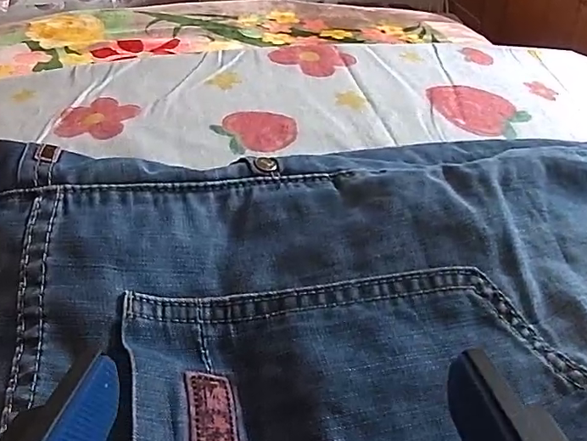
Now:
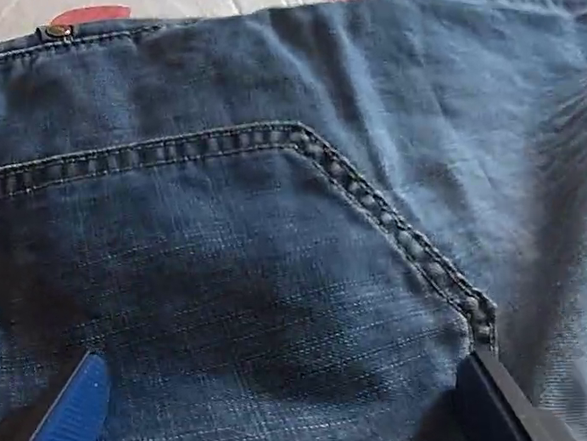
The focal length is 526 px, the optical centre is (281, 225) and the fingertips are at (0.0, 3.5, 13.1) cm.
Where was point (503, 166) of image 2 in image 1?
out of view
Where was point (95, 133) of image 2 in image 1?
[318, 270]
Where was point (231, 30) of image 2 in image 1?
[416, 179]
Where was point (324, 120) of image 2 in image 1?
[492, 265]
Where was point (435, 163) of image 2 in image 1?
[568, 296]
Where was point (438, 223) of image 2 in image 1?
[571, 345]
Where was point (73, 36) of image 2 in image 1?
[279, 172]
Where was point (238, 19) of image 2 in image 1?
[415, 165]
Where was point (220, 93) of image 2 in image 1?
[415, 235]
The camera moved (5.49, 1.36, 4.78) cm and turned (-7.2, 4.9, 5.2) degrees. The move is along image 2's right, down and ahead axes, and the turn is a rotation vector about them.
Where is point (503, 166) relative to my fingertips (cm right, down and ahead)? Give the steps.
In image 1: out of view, so can't triangulate
Depth by eye ≈ 15.9 cm
Right of the camera ≈ 7.2 cm
Down from the camera ≈ -1.9 cm
Offset = (right, down, depth) - fingertips = (7.2, -1.9, 15.9) - (0.0, 3.5, 13.1) = (7.2, -5.4, 2.8) cm
Between the fingers? no
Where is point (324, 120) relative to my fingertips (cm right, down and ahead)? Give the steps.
In image 1: (492, 265)
Lens distortion: too large to triangulate
Depth by eye ≈ 15.5 cm
Right of the camera = (x - centre x) * depth / focal length = (324 - 281) * 15.5 / 526 = 1.3 cm
Down from the camera = (y - centre y) * depth / focal length = (120 - 225) * 15.5 / 526 = -3.1 cm
Offset = (right, down, depth) - fingertips = (1.3, -3.1, 15.5) - (0.0, 3.5, 13.1) = (1.3, -6.6, 2.4) cm
Between the fingers? no
